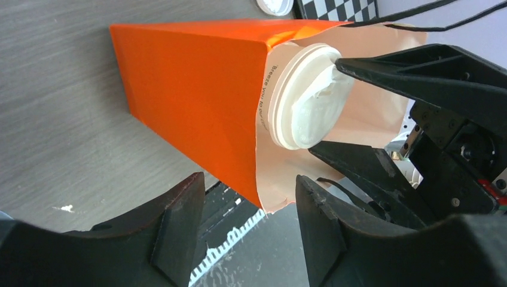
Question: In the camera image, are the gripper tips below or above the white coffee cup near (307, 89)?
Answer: below

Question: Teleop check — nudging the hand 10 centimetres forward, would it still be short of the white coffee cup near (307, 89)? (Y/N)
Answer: N

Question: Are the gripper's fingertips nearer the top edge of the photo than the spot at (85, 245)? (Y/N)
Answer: Y

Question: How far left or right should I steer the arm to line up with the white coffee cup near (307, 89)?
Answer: 0.041 metres to the right

